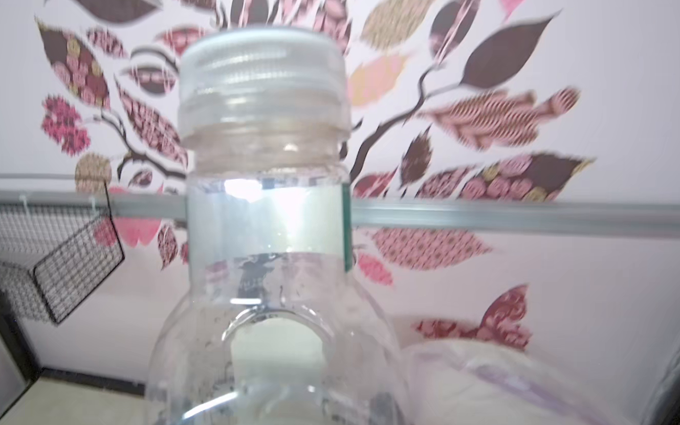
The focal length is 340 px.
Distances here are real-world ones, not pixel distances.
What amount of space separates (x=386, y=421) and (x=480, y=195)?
44.7 centimetres

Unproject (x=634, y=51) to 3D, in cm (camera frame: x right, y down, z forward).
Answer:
(28.6, -15.0, 40.2)

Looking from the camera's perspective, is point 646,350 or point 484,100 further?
point 646,350

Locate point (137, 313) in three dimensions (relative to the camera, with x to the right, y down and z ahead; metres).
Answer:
(-0.405, 0.189, 0.625)

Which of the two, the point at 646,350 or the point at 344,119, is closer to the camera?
the point at 344,119

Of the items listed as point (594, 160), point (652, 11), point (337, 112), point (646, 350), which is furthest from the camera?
point (646, 350)

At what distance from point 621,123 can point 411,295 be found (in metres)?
0.317

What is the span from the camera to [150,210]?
1.582 feet

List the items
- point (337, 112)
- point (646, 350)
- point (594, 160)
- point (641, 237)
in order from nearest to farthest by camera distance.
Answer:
1. point (337, 112)
2. point (594, 160)
3. point (641, 237)
4. point (646, 350)

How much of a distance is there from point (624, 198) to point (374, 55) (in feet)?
1.103

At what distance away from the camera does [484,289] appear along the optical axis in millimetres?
554

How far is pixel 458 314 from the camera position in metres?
0.580

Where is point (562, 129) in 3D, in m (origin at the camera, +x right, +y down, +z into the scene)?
(0.244, -0.088, 0.441)

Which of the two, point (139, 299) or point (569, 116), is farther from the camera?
point (139, 299)

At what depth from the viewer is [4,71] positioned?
429 mm

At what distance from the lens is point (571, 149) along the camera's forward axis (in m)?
0.451

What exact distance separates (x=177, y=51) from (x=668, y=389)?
0.826m

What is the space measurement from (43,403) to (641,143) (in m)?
1.059

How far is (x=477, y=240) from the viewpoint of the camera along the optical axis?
0.516 metres

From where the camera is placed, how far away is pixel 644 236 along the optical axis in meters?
0.453

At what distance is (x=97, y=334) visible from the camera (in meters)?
0.652

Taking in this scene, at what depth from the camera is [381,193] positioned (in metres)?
0.489

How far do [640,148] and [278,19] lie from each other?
42.6 cm
